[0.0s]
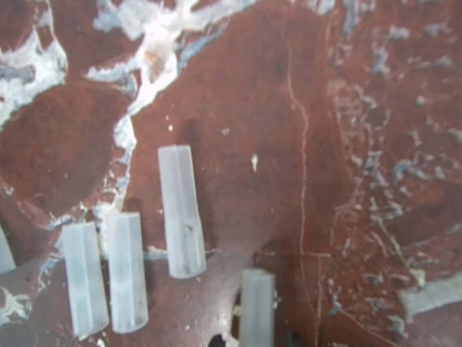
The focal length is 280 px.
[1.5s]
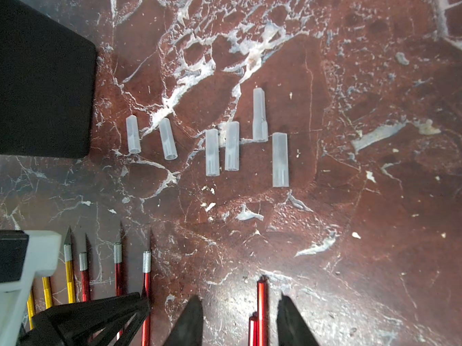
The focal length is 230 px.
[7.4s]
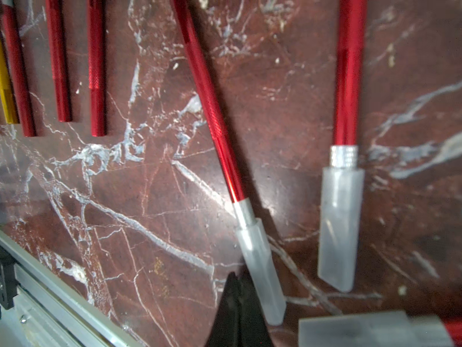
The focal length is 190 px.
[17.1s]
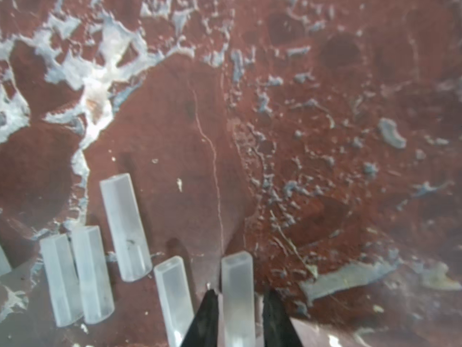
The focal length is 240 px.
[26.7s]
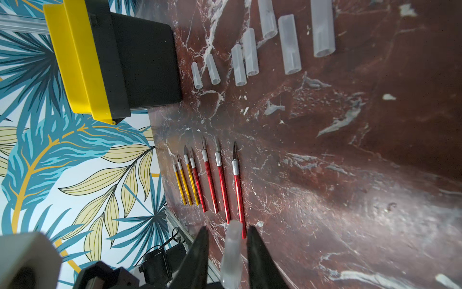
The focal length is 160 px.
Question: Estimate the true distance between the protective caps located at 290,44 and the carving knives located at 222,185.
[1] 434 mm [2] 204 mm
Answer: 2

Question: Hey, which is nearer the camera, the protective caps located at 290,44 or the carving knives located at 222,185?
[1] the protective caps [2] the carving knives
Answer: 1

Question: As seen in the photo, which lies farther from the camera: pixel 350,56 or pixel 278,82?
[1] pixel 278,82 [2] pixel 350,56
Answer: 1

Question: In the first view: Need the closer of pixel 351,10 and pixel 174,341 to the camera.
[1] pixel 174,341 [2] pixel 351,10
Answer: 2

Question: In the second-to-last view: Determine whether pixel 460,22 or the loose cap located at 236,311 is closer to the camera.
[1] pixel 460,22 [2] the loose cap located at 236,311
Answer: 1

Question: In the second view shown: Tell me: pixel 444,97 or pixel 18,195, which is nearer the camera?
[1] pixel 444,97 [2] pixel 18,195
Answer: 1

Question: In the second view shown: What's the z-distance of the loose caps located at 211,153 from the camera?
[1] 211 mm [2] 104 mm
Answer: 1

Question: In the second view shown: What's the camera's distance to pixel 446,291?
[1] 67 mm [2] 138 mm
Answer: 2

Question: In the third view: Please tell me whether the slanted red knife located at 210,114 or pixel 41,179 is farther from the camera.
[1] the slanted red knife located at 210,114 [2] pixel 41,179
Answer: 2

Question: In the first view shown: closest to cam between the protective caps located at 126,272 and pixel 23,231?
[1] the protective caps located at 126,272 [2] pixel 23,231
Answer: 1

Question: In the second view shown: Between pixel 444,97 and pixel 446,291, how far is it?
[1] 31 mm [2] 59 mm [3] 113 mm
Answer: 3

